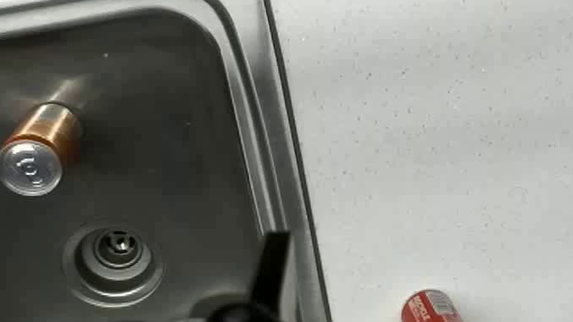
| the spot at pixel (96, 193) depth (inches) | 27.7 |
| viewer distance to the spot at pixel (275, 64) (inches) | 21.1 |
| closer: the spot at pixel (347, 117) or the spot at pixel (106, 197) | spot at pixel (347, 117) |
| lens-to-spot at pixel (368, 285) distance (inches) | 24.9 |
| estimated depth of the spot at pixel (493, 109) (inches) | 22.7 |
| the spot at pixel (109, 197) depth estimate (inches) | 27.9 |
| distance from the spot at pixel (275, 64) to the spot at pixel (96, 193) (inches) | 11.3 |
